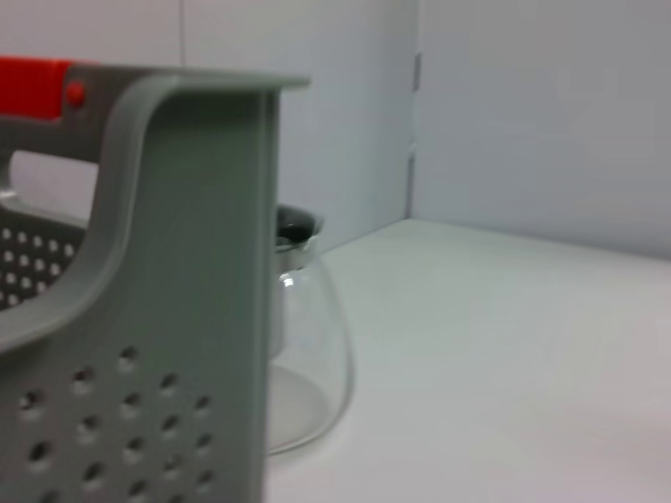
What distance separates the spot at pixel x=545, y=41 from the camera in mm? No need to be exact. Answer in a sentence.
The spot at pixel x=545, y=41 has a depth from the camera of 725 mm.
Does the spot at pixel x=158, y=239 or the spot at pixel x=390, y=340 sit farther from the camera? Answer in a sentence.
Between the spot at pixel x=390, y=340 and the spot at pixel x=158, y=239, the one that lies farther from the camera is the spot at pixel x=390, y=340.
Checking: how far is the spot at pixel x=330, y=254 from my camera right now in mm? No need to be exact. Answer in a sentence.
The distance from the camera to the spot at pixel x=330, y=254 is 677 mm.
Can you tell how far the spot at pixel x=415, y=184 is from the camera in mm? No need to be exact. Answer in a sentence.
In camera coordinates, the spot at pixel x=415, y=184 has a depth of 832 mm.
